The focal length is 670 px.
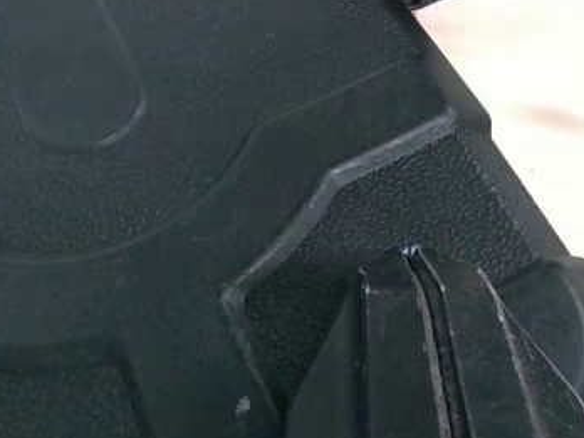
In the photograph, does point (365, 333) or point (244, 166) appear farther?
point (244, 166)

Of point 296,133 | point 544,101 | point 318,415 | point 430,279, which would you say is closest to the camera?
point 318,415

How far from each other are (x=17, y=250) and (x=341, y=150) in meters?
0.05

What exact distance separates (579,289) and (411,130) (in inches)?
1.53

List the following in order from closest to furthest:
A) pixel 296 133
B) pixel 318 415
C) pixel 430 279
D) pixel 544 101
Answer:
pixel 318 415
pixel 430 279
pixel 296 133
pixel 544 101

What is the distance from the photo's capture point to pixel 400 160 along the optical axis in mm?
113

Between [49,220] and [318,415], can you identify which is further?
[49,220]

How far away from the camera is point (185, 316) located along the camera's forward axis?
0.10 m

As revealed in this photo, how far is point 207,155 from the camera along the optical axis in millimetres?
115

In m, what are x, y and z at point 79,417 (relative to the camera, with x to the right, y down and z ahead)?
(-0.029, 0.028, 0.094)

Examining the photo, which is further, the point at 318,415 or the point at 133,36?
the point at 133,36

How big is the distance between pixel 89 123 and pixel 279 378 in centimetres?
5.8

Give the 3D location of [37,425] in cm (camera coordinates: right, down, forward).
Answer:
(-3.5, 2.9, 9.5)

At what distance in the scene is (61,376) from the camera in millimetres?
97

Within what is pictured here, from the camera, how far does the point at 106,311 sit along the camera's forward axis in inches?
3.99

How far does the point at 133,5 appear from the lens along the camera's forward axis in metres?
0.14

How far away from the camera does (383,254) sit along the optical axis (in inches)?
3.85

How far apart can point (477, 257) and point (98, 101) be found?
7.2cm

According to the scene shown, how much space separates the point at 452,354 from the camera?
0.224 ft

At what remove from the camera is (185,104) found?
121 mm

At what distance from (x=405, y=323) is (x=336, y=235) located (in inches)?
1.36

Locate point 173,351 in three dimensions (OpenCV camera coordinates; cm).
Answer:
(-1.7, 1.9, 9.7)
